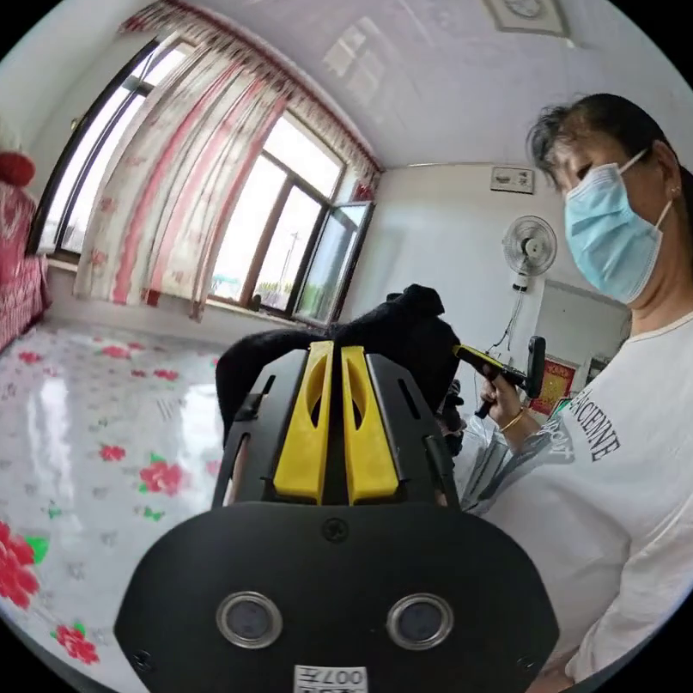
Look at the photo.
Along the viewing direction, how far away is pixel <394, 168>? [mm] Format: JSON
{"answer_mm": 2601}
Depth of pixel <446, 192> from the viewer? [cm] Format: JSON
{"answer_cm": 218.6}
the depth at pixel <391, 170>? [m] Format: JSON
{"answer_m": 2.606}
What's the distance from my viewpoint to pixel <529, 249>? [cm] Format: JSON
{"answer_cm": 165.5}
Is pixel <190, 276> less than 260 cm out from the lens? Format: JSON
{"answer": true}
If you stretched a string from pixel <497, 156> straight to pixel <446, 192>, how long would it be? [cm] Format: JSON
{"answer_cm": 72.8}
